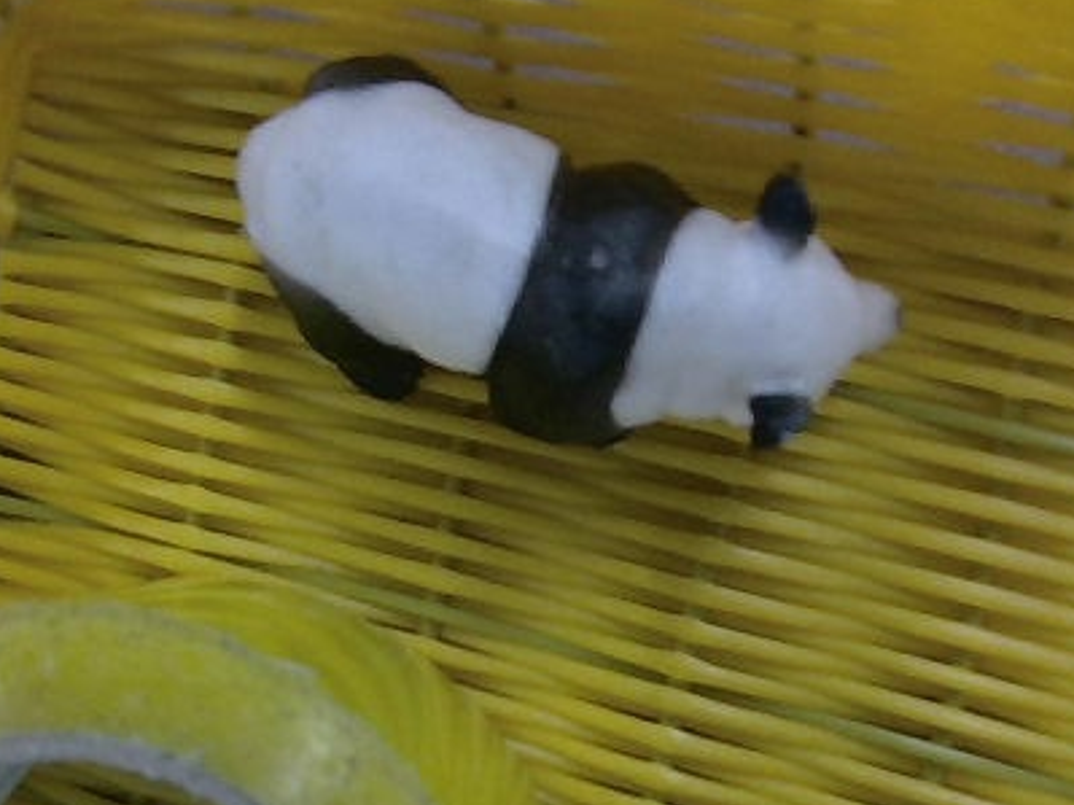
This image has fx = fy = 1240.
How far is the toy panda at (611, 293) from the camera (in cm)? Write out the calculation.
Real size ≈ 7.9 cm
Opposite edges: (238, 181), (846, 365)
Size in pixels = sqrt((846 - 238)^2 + (365 - 181)^2) = 635 px
Depth = focal length * real size / size in pixels = 1240 * 7.9 / 635 = 15.4 cm
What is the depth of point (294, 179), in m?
0.149
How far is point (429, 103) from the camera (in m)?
0.149
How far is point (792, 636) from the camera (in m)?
0.182
